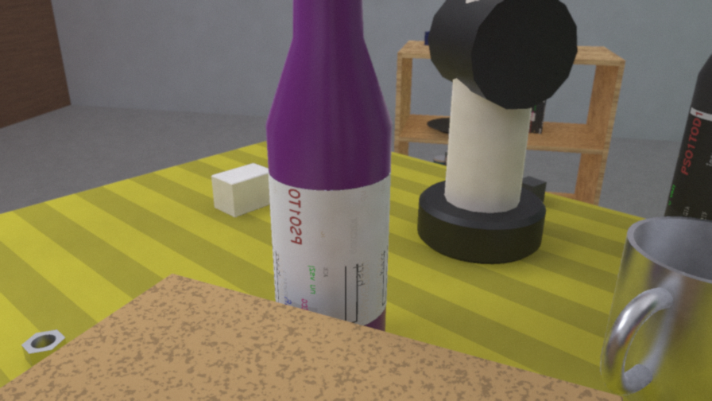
Question: Need the closer of the block near (x=241, y=189) and the nut near (x=42, y=345) to the camera.
(A) the block
(B) the nut
Answer: B

Question: Estimate the camera's range to the mug near (x=679, y=322).
(A) 18 in
(B) 10 in
Answer: B

Question: Can you tell how far the spot at (x=662, y=270) is from the camera?
(A) 10 in
(B) 18 in
Answer: A

